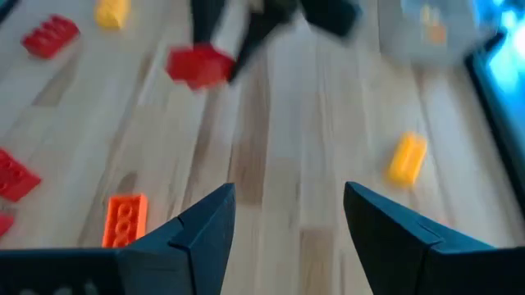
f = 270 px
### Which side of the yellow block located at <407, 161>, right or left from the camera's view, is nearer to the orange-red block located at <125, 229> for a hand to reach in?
left

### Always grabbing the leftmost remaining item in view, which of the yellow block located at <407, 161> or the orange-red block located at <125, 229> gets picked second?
the yellow block

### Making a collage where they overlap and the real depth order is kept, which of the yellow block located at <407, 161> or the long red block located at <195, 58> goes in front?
the long red block

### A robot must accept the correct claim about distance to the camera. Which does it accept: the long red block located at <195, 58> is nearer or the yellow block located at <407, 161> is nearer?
the long red block is nearer

